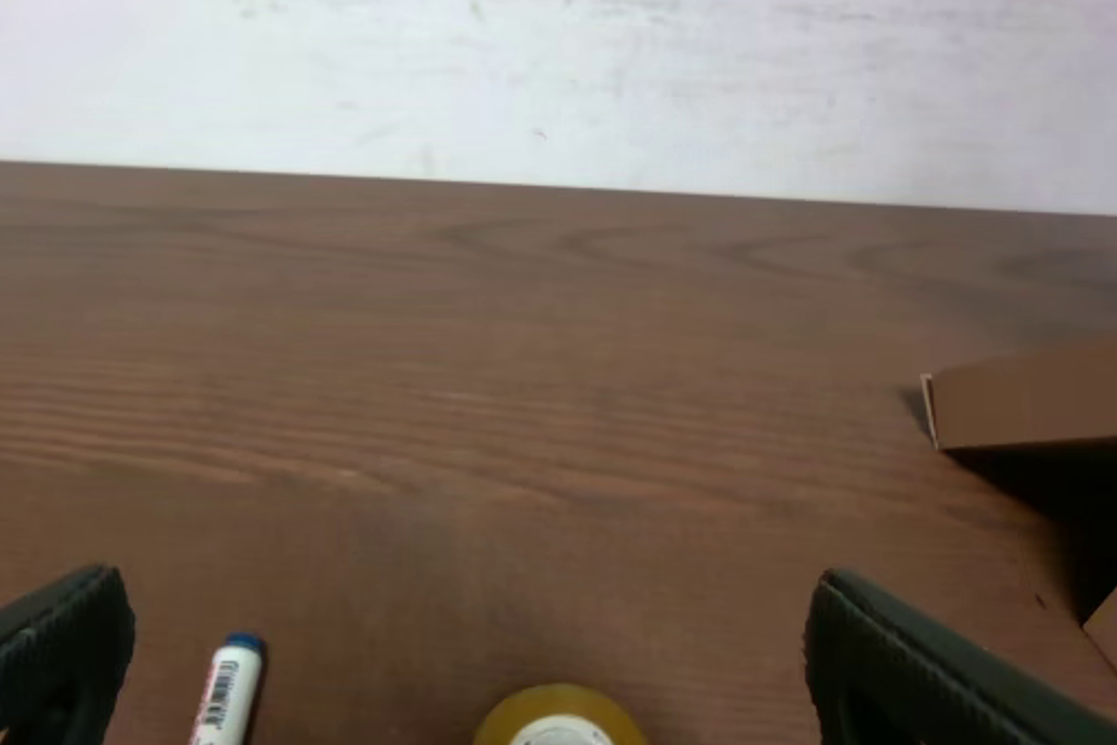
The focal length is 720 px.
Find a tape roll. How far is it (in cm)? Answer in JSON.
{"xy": [562, 717], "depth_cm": 21.4}
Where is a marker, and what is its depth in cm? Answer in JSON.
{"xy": [233, 681], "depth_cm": 22.5}
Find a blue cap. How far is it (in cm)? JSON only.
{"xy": [242, 639], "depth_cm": 23.9}
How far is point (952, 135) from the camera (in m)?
0.513
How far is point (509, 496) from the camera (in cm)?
31.3
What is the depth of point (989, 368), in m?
0.307
